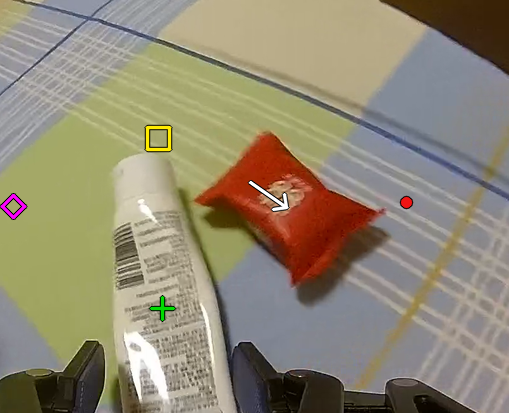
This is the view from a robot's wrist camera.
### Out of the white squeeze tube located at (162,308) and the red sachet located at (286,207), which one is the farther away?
The red sachet

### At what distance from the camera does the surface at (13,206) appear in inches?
About 8.9 inches

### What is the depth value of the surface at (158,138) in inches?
About 9.3 inches

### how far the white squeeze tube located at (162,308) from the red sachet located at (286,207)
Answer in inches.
About 2.4 inches

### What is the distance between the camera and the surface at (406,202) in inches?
About 7.8 inches

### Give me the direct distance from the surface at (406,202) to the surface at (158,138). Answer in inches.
About 4.9 inches

